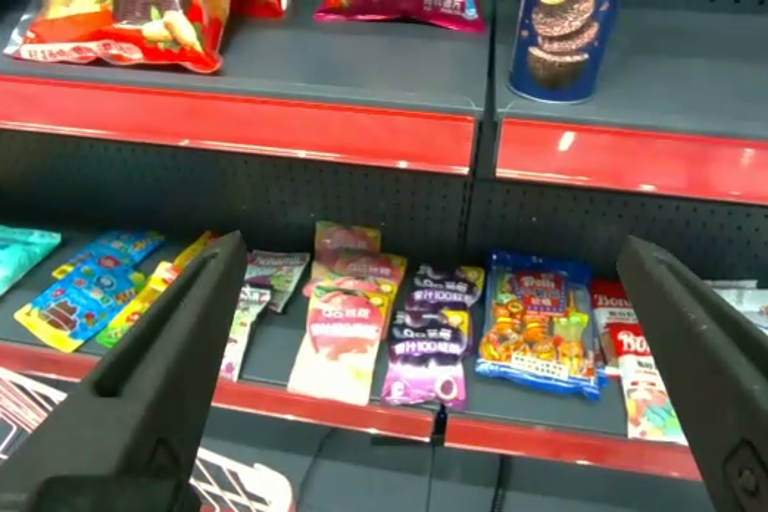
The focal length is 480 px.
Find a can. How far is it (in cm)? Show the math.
Position in the image: (565, 27)
Edge pixels: (516, 40), (602, 54)
Apparent span = sqrt((602 - 516)^2 + (54 - 40)^2) = 87 px
True span: about 5.8 cm
Depth = focal length * true span / apparent span = 480 * 5.8 / 87 = 32.0 cm
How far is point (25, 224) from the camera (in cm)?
83.8
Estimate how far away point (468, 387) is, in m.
0.628
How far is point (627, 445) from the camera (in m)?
0.591
